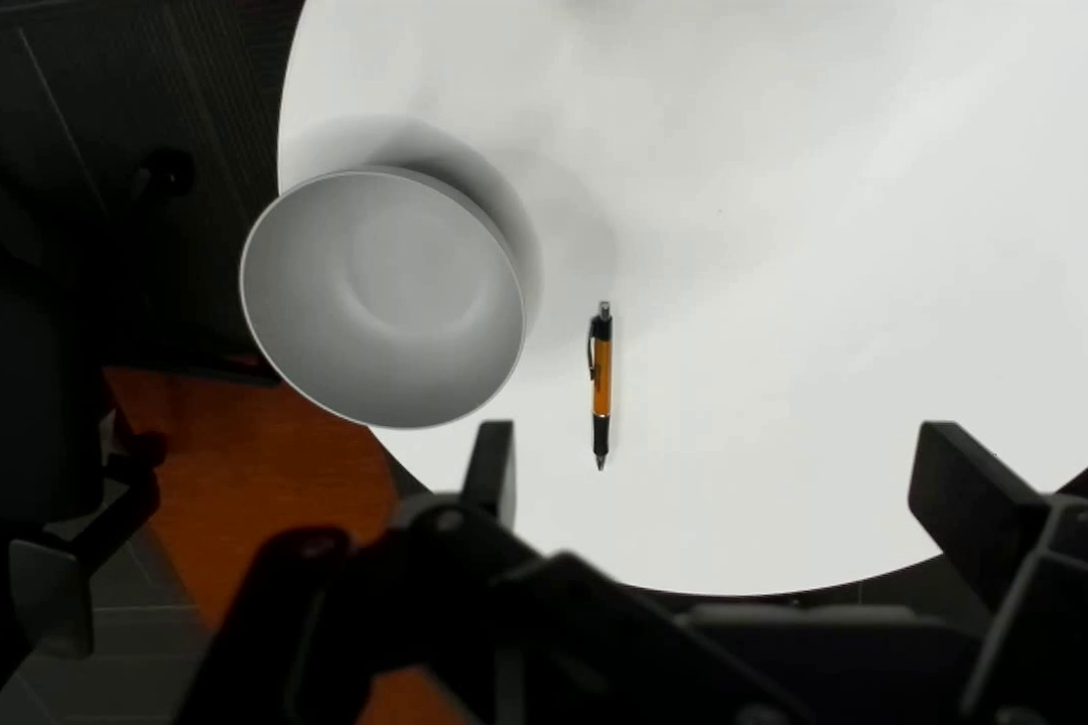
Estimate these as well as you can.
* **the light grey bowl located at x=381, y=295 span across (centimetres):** 16
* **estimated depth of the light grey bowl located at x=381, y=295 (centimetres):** 50
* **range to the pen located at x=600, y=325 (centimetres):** 51
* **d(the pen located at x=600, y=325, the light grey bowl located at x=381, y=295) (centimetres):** 15
